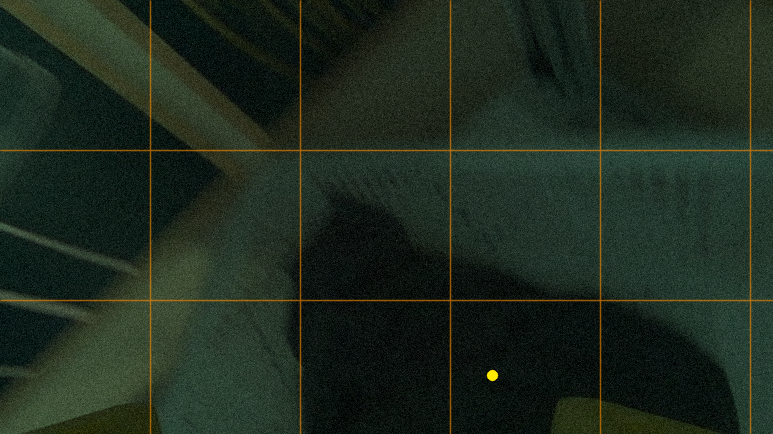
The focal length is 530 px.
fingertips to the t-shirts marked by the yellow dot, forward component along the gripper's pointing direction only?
approx. 16.3 centimeters
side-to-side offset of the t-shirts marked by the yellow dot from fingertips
8.1 centimeters right
